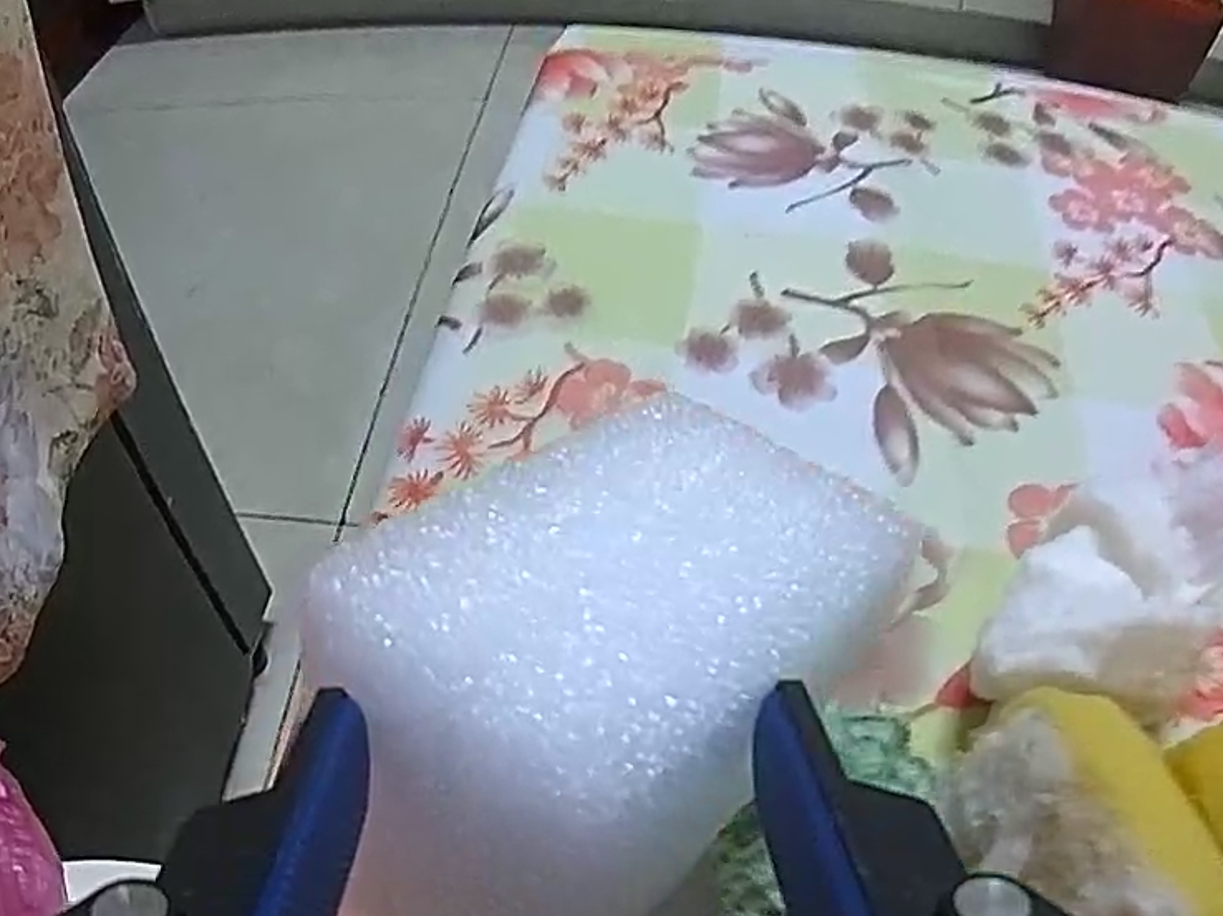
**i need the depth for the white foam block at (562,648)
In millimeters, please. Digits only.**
119

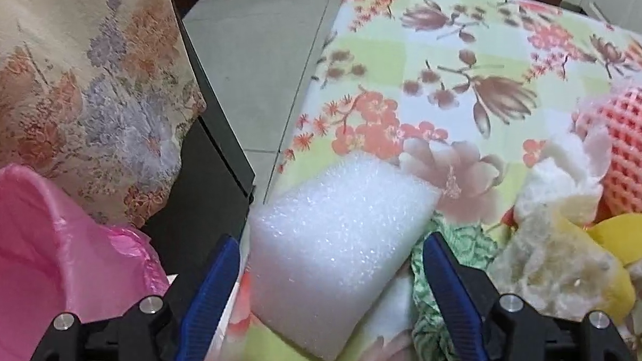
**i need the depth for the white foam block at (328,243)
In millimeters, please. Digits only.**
118

